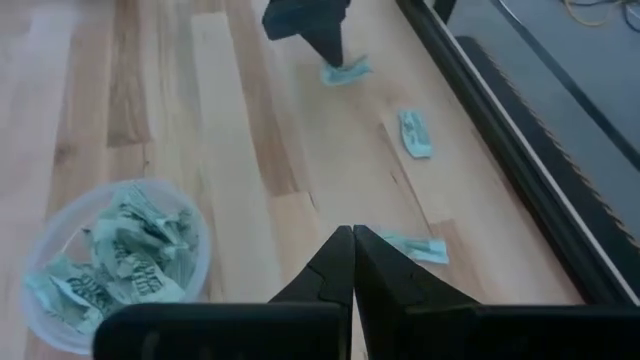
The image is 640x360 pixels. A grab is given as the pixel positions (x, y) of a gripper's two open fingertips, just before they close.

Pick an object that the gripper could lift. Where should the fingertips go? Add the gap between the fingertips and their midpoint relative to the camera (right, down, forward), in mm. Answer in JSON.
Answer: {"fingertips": [[117, 317], [181, 260]], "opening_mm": 42, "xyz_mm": [-97, 60, 184]}

